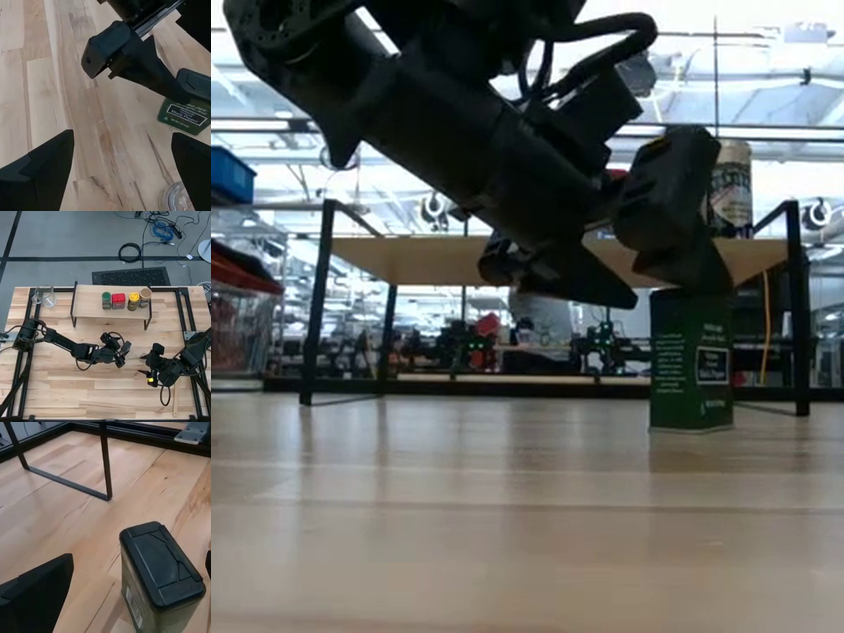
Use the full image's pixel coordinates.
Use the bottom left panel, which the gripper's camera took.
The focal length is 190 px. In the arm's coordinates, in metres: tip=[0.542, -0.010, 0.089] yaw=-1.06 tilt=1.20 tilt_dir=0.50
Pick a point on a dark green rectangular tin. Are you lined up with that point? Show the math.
Dark green rectangular tin: pixel (161, 575)
Where the gripper would land if it went straight down: (140, 562)
Gap right in the image ~ 0.010 m
Gap up in the image ~ -0.010 m
Image right, in the arm's axes = (cos(yaw), sin(yaw)) = (cos(-1.06), sin(-1.06)) = (0.489, -0.872)
Image up, in the arm's axes = (-sin(yaw), cos(yaw)) = (0.872, 0.489)
Move = gap right * image right + gap up * image up = 0.010 * (0.489, -0.872) + (-0.010) * (0.872, 0.489) = (-0.004, -0.014) m
Target = tip + move = (0.542, -0.010) + (-0.004, -0.014) = (0.538, -0.024) m
Length of the move = sqrt((-0.004)**2 + (-0.014)**2) = 0.015 m
Lined up (within 0.02 m)? 0.015 < 0.02, so yes
